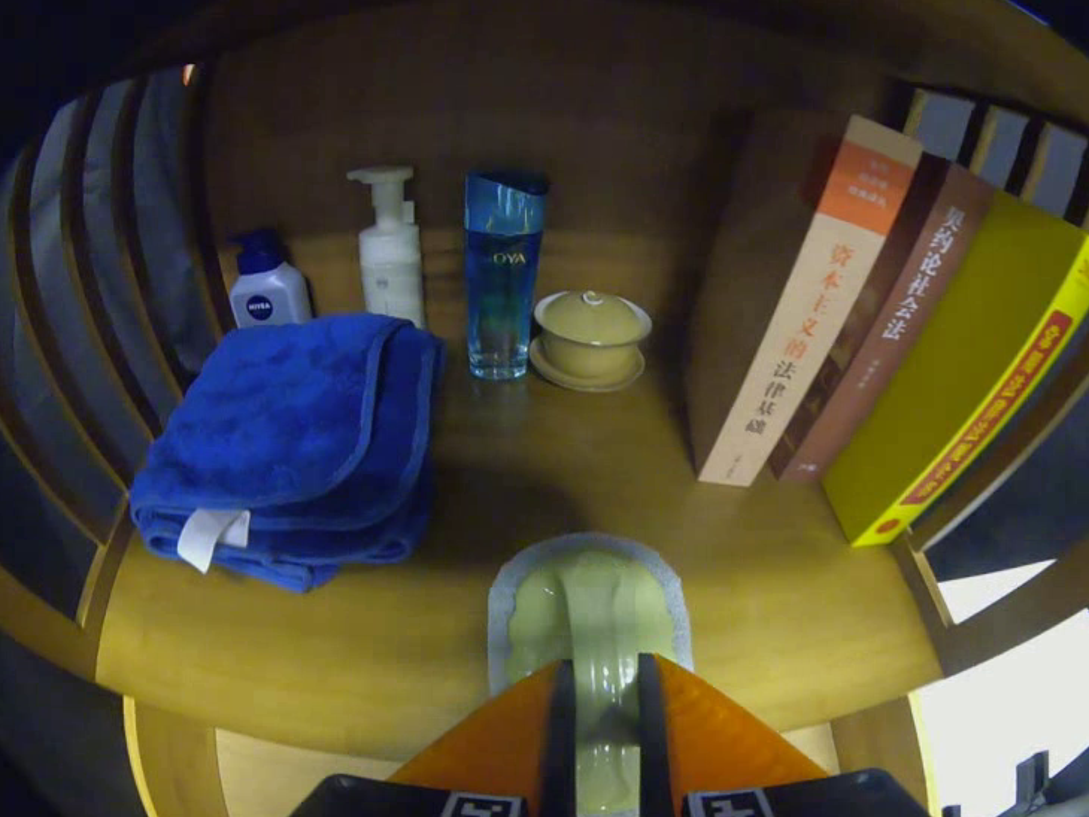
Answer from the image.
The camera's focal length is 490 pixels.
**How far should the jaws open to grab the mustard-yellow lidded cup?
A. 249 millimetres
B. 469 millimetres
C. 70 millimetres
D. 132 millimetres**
C

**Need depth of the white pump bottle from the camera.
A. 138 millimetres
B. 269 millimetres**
B

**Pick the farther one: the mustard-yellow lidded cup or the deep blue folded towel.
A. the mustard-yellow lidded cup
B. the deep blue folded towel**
A

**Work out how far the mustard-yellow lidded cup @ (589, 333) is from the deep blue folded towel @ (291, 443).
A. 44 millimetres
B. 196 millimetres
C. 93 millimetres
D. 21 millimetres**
B

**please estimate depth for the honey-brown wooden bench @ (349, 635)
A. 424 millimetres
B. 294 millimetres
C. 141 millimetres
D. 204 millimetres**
D

